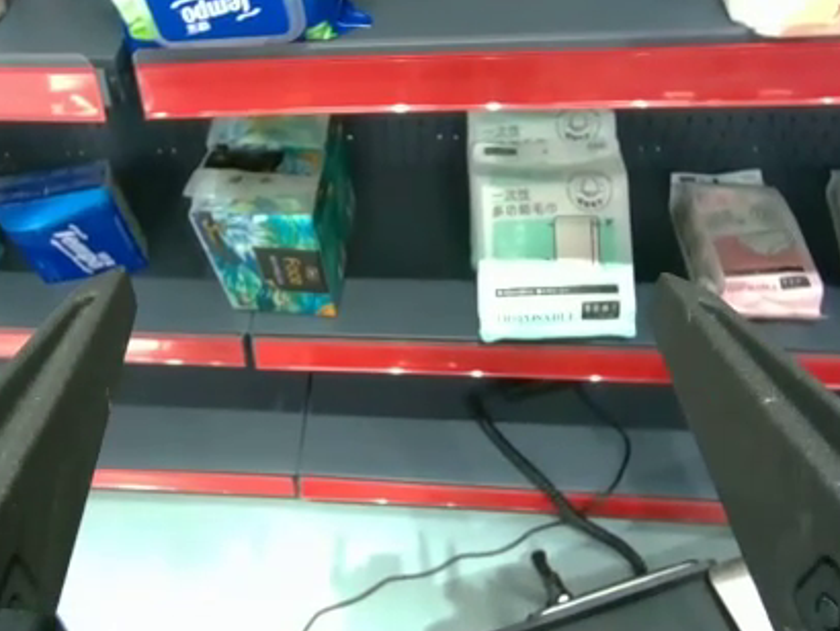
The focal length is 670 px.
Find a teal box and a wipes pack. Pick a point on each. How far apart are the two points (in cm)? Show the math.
Teal box: at (271, 218), depth ≈ 66.3 cm
Wipes pack: at (548, 179), depth ≈ 77.6 cm
Offset in the image plane ≈ 31.4 cm
Depth offset = 77.6 - 66.3 = 11.3 cm
Distance = √(offset in the image plane² + depth offset²) = √(31.4² + 11.3²) = 33.4 cm
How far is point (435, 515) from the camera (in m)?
1.182
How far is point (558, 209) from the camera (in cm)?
75.7
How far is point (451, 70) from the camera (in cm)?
46.5
